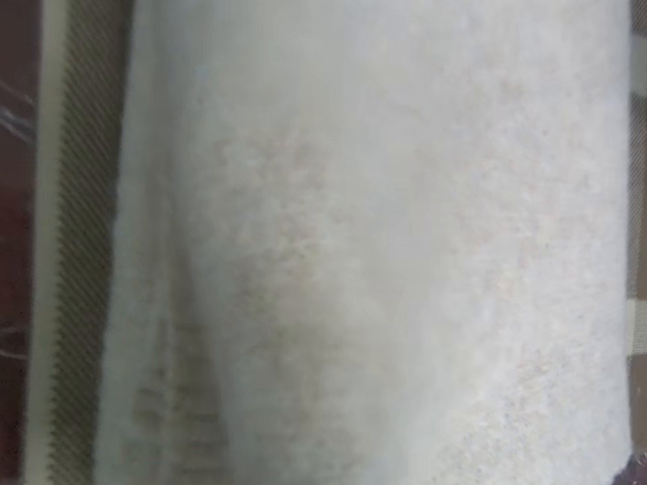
<question>Give the depth of point [599, 271] relative to the camera.</question>
<answer>roughly 183mm</answer>
<question>Give the depth of point [40, 332] relative to the camera.</question>
<answer>roughly 134mm</answer>
<question>Give the depth of point [591, 97] relative to the camera.</question>
<answer>roughly 181mm</answer>
